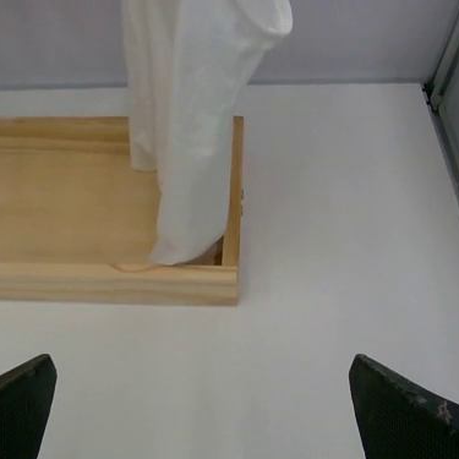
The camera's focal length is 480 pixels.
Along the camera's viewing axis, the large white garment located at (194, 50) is 266 mm out.
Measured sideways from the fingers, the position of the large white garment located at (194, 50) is 6 mm left.
